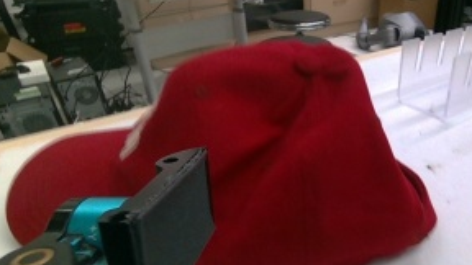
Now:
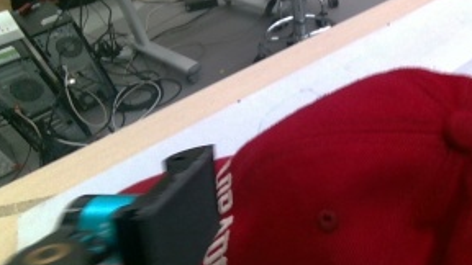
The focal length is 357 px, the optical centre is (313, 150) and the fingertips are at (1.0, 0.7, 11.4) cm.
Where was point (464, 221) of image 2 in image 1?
[301, 115]
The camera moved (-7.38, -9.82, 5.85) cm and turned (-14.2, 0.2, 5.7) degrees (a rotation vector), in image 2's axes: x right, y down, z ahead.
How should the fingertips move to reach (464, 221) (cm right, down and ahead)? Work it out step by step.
Match in image 1: (301, 115)
Lens distortion: small
With the camera's turn undone = (301, 115) rotated by (14.2, -0.2, -5.7) degrees = (291, 23)
Disparity in y = 23 - 221 = -198 px
Pixels from centre = 23 - 150 = -127 px
Depth = (focal length · move down - pixels from centre · move ahead) / disparity = (357 · (-9.82) - (-127) · 5.85) / (-198) = (-3505.74 - (-742.95)) / (-198) = -2762.79 / (-198) = 14.0 cm
Right of the camera = (x - centre x) · depth / focal length = (464 - 313) · 14.0 / 357 = 5.9 cm
Down from the camera = (y - centre y) · depth / focal length = (221 - 150) · 14.0 / 357 = 2.8 cm
Offset = (right, down, depth) - fingertips = (5.9, 2.8, 14.0) - (1.0, 0.7, 11.4) = (4.9, 2.1, 2.6) cm
Between the fingers? no
